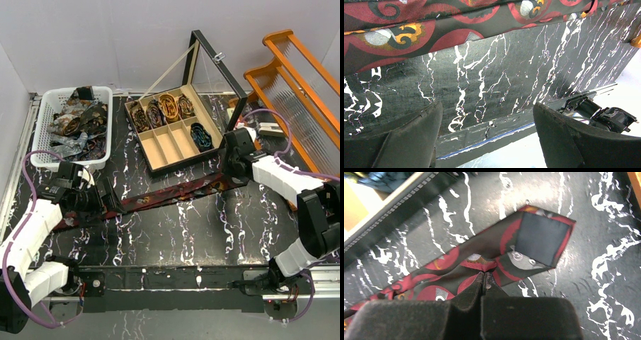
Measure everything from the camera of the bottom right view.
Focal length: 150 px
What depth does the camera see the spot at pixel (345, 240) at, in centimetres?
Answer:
16.0 cm
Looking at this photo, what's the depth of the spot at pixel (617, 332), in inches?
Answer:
7.6 in
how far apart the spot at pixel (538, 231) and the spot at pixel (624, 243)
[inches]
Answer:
3.7 in
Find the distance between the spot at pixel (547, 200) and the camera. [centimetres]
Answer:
16.4 cm
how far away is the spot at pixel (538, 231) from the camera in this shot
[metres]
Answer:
0.172 m
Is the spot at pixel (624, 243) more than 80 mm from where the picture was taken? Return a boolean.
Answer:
true
